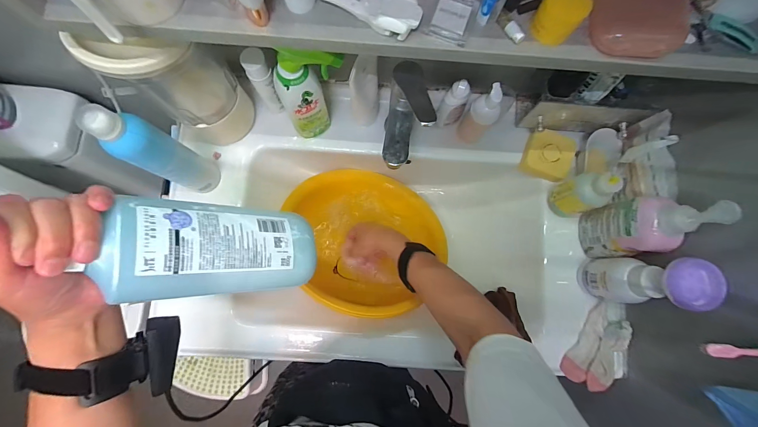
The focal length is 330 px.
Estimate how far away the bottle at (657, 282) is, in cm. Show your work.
Endpoints: (578, 271), (727, 288)
Physical size ≈ 22.5 cm
Apparent size = sqrt((727 - 578)^2 + (288 - 271)^2) = 150 px
Depth = focal length * physical size / apparent size = 330 * 22.5 / 150 = 49.5 cm
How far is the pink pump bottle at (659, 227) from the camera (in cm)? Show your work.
Endpoints: (578, 232), (741, 214)
Physical size ≈ 24.6 cm
Apparent size = sqrt((741 - 578)^2 + (232 - 214)^2) = 164 px
Depth = focal length * physical size / apparent size = 330 * 24.6 / 164 = 49.5 cm
